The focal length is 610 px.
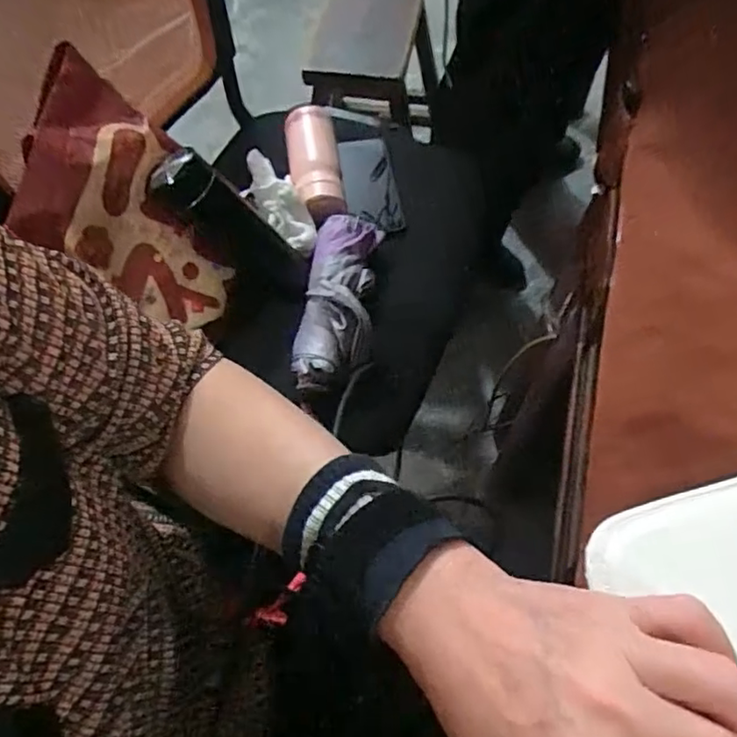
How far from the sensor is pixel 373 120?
0.97 metres

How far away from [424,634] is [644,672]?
0.268ft

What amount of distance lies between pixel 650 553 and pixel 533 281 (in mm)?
1064

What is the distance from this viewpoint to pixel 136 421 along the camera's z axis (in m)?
0.32

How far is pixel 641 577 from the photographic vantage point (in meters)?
0.26

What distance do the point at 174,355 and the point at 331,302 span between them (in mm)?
352

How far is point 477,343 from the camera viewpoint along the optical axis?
103.2 centimetres

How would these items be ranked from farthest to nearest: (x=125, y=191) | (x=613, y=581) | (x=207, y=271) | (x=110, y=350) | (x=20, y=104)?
1. (x=207, y=271)
2. (x=125, y=191)
3. (x=20, y=104)
4. (x=110, y=350)
5. (x=613, y=581)

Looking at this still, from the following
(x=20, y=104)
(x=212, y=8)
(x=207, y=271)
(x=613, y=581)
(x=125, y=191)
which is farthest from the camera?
(x=212, y=8)

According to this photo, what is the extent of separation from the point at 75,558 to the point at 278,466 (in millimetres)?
99

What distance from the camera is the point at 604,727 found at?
0.20 meters

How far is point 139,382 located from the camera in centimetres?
31.0

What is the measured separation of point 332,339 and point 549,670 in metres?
0.48

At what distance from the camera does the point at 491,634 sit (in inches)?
9.45

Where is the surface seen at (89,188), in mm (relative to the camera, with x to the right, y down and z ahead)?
(-275, -178, 607)

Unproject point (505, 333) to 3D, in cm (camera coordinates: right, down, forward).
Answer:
(22.6, -5.7, 101.0)

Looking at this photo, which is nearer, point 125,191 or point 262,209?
point 125,191

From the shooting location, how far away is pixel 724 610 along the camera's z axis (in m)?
0.25

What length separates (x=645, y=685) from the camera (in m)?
0.21

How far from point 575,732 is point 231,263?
0.61 m

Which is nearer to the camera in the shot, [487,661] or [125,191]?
[487,661]

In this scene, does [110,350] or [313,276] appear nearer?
[110,350]

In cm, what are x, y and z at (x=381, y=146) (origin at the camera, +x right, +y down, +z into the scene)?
(1.9, -33.3, 92.5)
